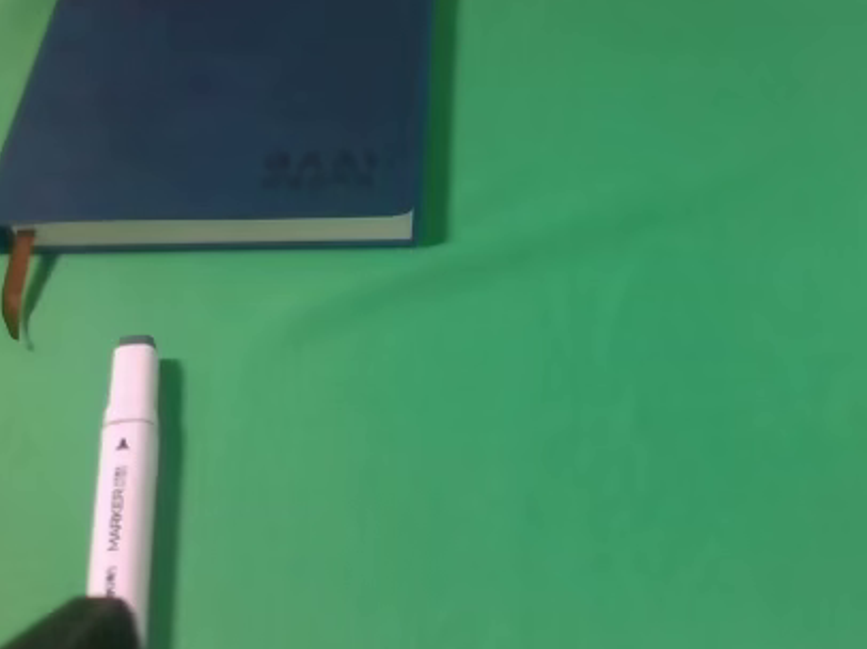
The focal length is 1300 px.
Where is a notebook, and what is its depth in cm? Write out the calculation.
Position in the image: (225, 92)
Endpoints: (32, 69), (427, 62)
Size in pixels = √((427 − 32)² + (69 − 62)²) = 395 px
Real size ≈ 15.6 cm
Depth = focal length × real size ÷ size in pixels = 1300 × 15.6 ÷ 395 = 51.3 cm
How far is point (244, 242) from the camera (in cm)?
48.0
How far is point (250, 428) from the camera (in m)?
0.43
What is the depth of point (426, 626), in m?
0.39
